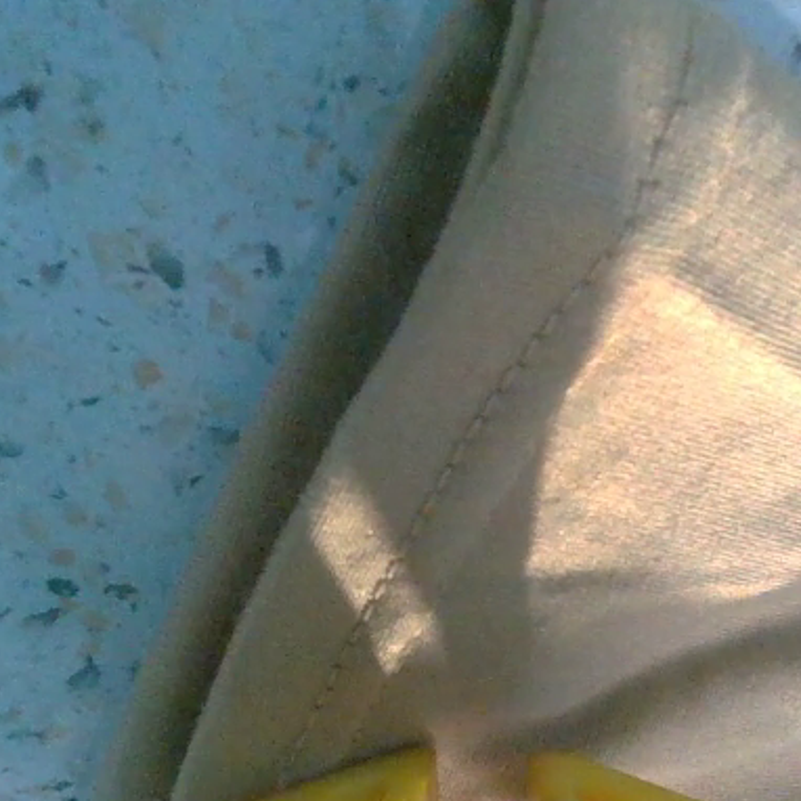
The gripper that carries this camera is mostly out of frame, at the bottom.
For the tool tip to get to the tan cloth at (724, 485), move it two centimetres right, four centimetres up and one centimetre forward.
